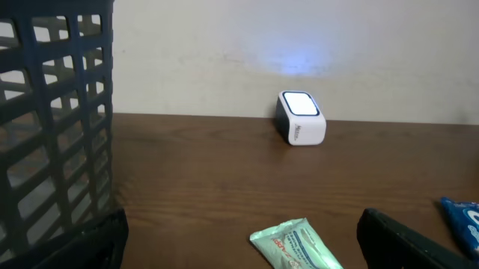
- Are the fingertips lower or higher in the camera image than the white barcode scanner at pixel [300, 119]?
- Lower.
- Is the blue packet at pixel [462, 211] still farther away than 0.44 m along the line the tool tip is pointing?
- No.
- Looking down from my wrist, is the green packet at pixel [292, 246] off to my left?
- No.
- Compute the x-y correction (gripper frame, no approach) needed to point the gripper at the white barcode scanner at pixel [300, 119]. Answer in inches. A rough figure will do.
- Right by 5 in and down by 5 in.
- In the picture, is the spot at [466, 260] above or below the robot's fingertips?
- Below.
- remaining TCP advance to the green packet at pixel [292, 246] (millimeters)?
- 116 mm.
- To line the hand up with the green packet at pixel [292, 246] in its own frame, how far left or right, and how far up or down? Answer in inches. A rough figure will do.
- Right by 2 in and down by 6 in.
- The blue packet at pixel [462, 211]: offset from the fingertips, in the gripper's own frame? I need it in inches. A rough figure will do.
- Right by 13 in, down by 7 in and forward by 8 in.
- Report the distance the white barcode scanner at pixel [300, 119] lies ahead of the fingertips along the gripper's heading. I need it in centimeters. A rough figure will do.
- 41 cm.
